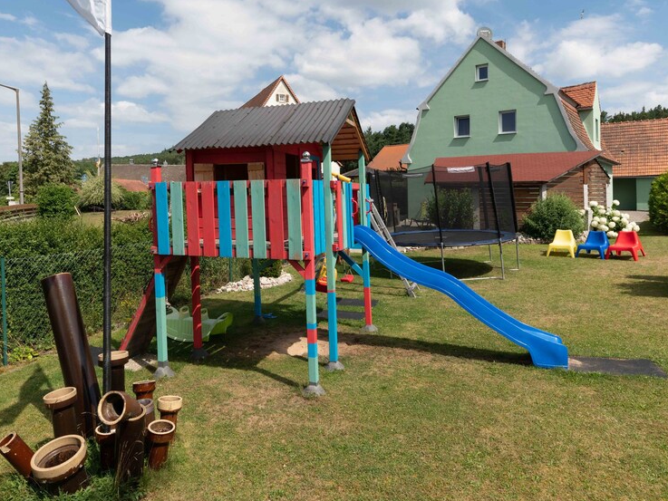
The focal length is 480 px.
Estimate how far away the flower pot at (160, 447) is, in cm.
381.6
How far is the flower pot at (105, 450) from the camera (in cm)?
367.0
